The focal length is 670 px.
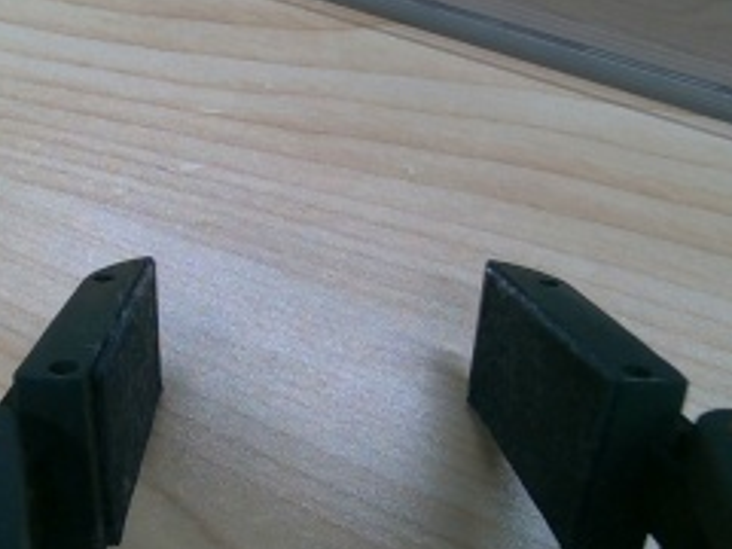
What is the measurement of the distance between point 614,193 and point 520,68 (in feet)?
0.118

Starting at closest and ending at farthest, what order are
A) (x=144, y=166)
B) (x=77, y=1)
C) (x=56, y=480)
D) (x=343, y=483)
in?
(x=56, y=480), (x=343, y=483), (x=144, y=166), (x=77, y=1)

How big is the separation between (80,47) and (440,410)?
108 mm

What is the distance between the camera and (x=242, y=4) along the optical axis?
152 mm

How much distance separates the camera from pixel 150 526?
92 millimetres

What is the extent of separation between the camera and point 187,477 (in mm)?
96

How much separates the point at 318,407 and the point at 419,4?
0.324ft

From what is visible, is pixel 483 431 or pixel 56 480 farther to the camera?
pixel 483 431

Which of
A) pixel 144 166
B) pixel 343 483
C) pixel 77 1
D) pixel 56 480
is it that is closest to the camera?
pixel 56 480

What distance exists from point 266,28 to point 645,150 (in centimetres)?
8.3

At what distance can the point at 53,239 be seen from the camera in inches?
4.47

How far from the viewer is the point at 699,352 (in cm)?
11.9

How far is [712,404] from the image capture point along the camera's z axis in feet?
0.377

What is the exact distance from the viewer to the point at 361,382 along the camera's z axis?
0.108 metres

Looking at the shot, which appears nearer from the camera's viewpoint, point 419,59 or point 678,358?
point 678,358

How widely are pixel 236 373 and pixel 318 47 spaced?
79mm

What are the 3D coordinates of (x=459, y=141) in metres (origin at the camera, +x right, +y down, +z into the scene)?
(0.018, -0.026, 0.137)

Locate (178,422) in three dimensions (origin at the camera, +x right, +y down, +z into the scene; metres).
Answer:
(-0.029, 0.023, 0.100)

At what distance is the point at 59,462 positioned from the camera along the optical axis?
0.205ft

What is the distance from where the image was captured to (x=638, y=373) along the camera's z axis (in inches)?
2.78

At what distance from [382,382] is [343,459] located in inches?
0.56

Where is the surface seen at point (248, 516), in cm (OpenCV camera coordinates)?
(-1.7, 3.5, 9.4)

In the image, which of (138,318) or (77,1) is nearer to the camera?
(138,318)
